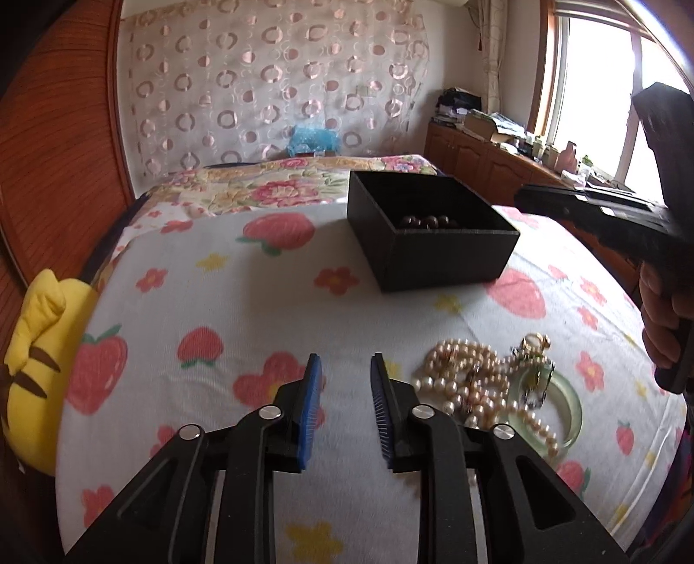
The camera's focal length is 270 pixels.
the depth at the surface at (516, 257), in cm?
26.9 centimeters
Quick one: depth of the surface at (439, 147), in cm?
184.1 centimeters
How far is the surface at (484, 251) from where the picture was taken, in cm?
19.9 centimeters
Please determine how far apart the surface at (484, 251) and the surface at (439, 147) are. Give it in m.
2.111 meters
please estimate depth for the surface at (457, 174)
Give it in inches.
68.1 inches
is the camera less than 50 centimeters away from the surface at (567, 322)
yes
